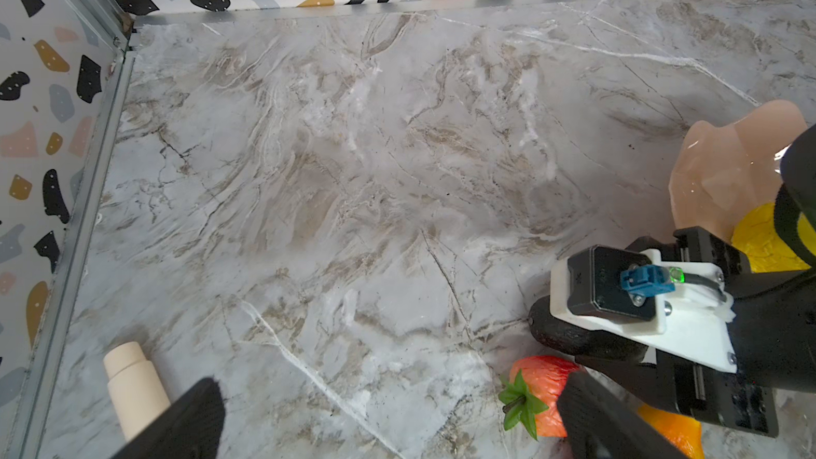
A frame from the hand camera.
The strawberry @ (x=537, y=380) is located 20.9cm from the end effector's fingertips.
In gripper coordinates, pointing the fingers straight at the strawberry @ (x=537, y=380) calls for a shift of 10.8cm to the right and 14.2cm down.
